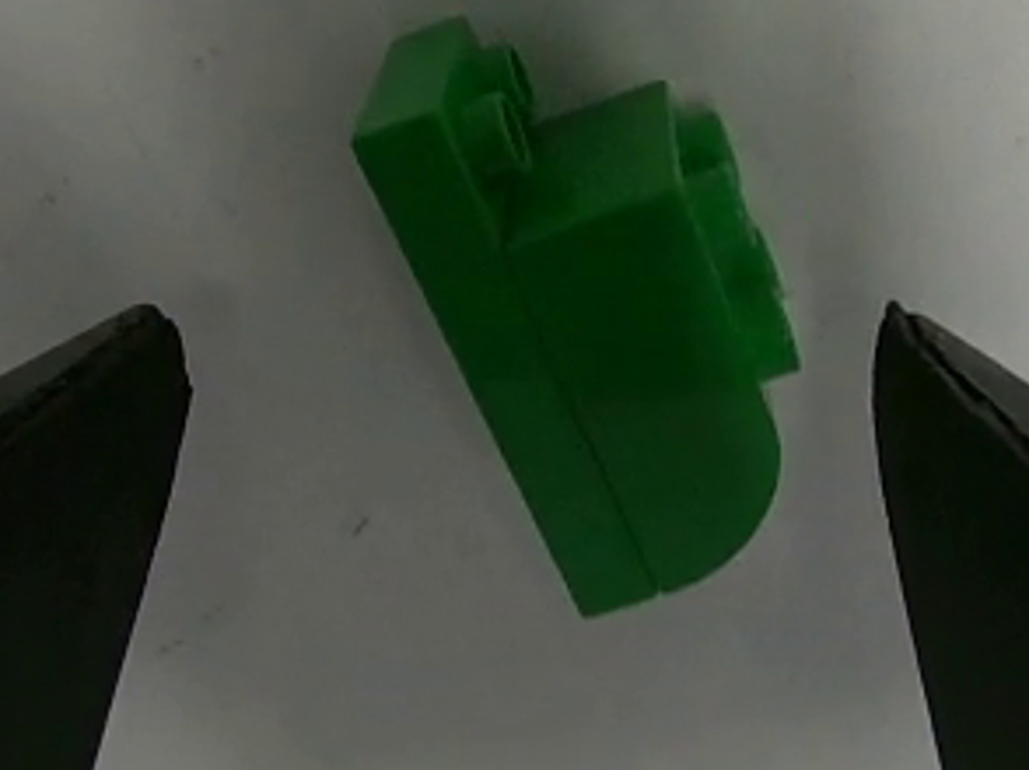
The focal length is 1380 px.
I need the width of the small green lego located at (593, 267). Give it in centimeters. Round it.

3 centimeters

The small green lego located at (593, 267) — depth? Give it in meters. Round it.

0.14 meters

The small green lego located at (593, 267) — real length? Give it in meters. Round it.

0.06 meters

